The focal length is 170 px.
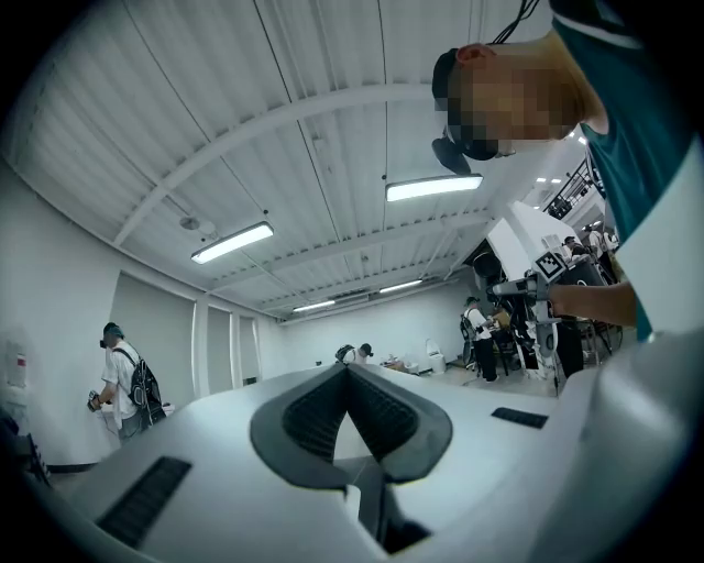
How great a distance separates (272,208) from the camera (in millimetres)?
1731

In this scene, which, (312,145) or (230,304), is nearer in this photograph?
(312,145)

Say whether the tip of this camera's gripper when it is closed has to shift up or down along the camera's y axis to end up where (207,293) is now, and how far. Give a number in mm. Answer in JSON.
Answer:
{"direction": "down", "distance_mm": 187}

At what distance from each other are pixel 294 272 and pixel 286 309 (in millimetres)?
2236

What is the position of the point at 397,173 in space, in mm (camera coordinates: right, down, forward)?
(545, -1218, 1633)

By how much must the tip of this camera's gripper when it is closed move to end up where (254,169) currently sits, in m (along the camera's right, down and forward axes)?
(-0.887, -1.094, 1.140)

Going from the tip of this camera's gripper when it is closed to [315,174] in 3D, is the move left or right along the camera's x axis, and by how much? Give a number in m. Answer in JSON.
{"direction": "left", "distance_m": 0.347}

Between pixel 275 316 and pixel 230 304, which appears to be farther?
pixel 275 316

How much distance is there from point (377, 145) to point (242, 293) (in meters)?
3.913

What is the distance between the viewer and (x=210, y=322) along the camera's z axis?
288.2 cm

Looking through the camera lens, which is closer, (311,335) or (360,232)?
(360,232)

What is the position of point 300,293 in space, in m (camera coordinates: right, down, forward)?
(-1.282, 0.313, 4.297)

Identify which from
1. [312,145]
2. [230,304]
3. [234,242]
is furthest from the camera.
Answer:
[230,304]

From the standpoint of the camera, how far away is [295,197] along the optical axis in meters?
1.678

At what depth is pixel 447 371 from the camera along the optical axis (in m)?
4.047

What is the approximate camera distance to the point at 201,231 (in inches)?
53.63

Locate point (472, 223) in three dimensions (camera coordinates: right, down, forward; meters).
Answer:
(2.214, -1.036, 2.491)

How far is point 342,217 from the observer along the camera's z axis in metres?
2.143

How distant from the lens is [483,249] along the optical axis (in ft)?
11.611

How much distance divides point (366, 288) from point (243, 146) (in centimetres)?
433.4

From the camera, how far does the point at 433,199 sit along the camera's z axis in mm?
2108

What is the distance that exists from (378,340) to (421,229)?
3.570 m

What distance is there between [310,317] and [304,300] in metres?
0.969

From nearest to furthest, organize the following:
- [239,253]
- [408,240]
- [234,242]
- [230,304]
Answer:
1. [234,242]
2. [239,253]
3. [408,240]
4. [230,304]

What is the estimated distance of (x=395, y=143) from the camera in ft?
4.250

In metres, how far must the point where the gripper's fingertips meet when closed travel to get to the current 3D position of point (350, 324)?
5.151

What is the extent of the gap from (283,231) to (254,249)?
0.589 meters
